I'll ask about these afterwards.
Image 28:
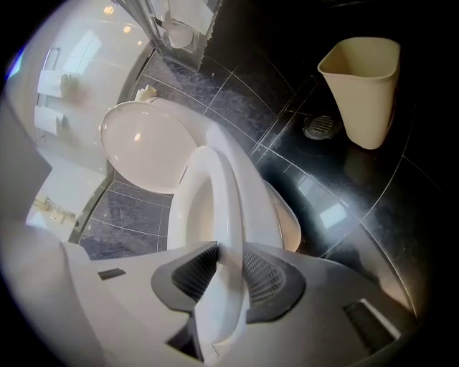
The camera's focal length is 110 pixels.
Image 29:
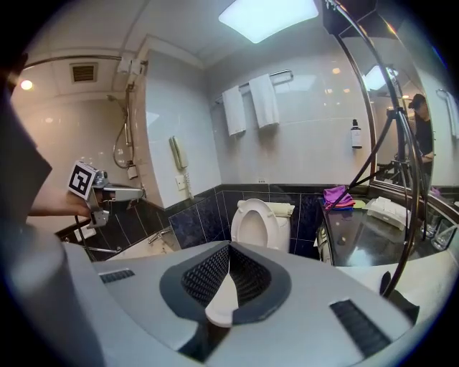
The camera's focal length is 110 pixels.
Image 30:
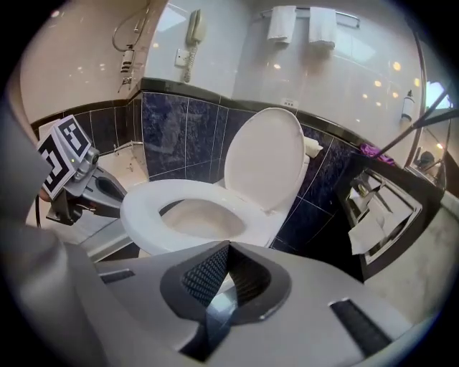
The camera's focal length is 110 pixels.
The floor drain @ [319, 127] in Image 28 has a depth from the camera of forty centimetres.
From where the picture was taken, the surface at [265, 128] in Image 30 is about forty-three centimetres away.
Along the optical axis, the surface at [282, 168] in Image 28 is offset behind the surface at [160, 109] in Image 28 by twenty-six centimetres.
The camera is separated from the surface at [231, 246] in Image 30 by ten centimetres.
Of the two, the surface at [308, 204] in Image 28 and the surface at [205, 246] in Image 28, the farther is the surface at [308, 204] in Image 28.
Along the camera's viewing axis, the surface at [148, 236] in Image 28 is forty-nine centimetres out.
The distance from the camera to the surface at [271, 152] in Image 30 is forty-three centimetres.
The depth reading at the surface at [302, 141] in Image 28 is forty-seven centimetres.
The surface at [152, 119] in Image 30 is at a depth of thirty-eight centimetres.
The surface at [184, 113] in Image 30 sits forty-eight centimetres from the camera.
